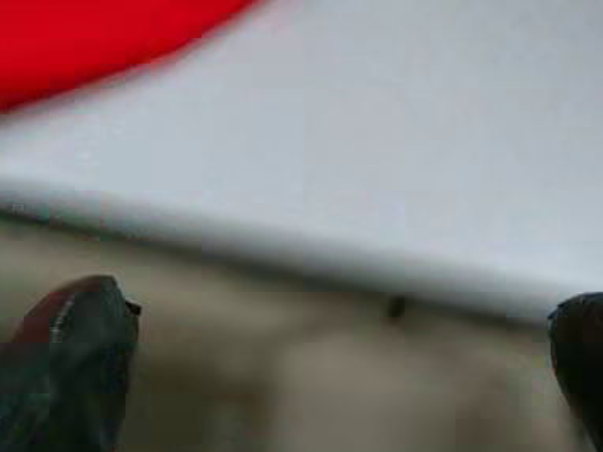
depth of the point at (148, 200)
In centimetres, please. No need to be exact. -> 18 centimetres
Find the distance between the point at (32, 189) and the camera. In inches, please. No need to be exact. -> 7 inches
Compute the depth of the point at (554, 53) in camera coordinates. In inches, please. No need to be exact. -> 12 inches
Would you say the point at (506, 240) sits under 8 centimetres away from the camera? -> No
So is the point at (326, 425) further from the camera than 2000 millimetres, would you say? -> No
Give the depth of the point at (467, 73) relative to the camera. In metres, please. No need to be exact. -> 0.28 metres
